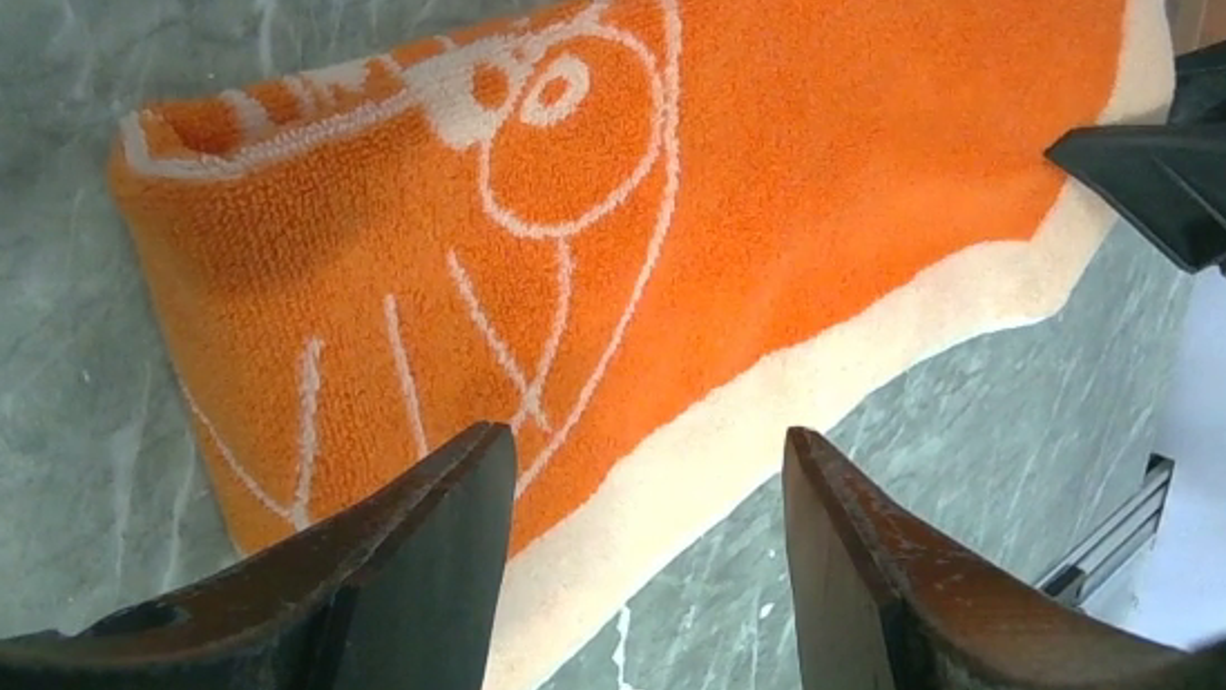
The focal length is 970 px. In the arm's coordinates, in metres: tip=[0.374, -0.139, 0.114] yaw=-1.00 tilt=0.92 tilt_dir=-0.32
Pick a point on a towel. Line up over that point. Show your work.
Towel: pixel (613, 222)
Going straight down, the gripper lands at: (395, 319)
Error right in the picture ~ 0.064 m
Error up in the picture ~ 0.009 m
Picture right, in the arm's axes = (cos(yaw), sin(yaw)) = (cos(-1.00), sin(-1.00)) = (0.540, -0.841)
Picture up, in the arm's axes = (-sin(yaw), cos(yaw)) = (0.841, 0.540)
Move = error right * picture right + error up * picture up = 0.064 * (0.540, -0.841) + 0.009 * (0.841, 0.540) = (0.042, -0.049) m
New position = tip + move = (0.374, -0.139) + (0.042, -0.049) = (0.416, -0.188) m
Length of the move = sqrt(0.042**2 + (-0.049)**2) = 0.065 m
Lined up to begin with (within 0.02 m)? 0.065 >= 0.02, so no
